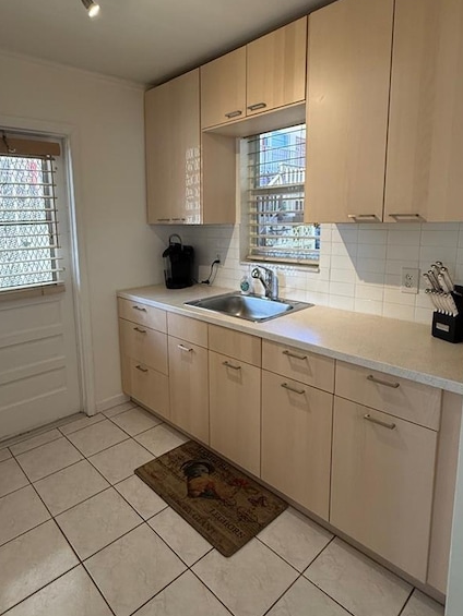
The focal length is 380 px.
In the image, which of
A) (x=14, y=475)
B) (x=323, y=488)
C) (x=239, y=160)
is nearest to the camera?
(x=323, y=488)

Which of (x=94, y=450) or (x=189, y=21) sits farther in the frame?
(x=94, y=450)

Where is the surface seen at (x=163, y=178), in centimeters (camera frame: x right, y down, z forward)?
(-52, -98, 275)

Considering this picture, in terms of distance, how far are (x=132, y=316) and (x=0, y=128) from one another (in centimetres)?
151

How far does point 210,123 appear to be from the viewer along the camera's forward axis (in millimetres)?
2335

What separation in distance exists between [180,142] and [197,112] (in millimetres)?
235

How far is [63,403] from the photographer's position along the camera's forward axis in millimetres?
2794

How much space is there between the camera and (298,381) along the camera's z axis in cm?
185

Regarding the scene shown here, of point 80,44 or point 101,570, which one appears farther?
point 80,44

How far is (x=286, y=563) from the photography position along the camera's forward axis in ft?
5.89

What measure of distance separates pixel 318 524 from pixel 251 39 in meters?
2.65

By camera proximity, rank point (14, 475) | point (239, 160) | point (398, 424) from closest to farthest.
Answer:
point (398, 424) < point (14, 475) < point (239, 160)

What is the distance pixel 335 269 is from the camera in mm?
2303

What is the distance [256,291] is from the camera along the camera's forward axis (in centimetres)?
270

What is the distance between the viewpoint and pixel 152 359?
270cm

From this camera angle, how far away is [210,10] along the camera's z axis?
180 centimetres

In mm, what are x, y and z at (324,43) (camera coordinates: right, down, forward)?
(430, -1249, 1760)

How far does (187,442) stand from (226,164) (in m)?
1.91

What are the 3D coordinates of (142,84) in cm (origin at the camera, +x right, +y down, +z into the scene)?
(-68, -171, 273)

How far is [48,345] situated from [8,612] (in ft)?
5.04

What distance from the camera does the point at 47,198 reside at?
2.46 meters

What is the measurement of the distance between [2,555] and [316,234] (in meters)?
2.31

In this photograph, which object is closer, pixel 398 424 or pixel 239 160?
pixel 398 424
